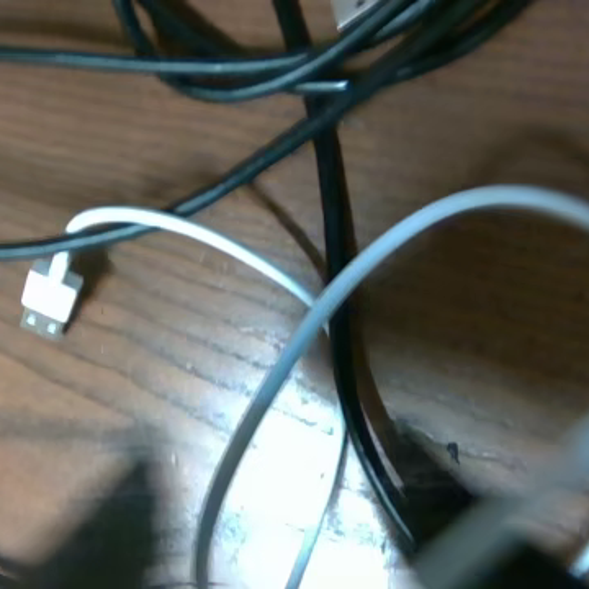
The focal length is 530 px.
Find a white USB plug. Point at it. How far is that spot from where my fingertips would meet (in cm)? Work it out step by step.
Where the fingertips would meet: at (259, 487), depth ≈ 9.5 cm
White USB plug: at (53, 285), depth ≈ 14.5 cm
Forward = object depth - fingertip depth = 14.5 - 9.5 = 5.0 cm
Right of the fingertips ≈ -5.7 cm
Down from the fingertips ≈ -3.7 cm
Total distance = √(forward² + right² + down²) = √(5.0² + (-5.7)² + (-3.7)²) = 8.4 cm
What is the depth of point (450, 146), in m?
0.118
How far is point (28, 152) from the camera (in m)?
0.159
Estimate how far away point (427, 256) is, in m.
0.121
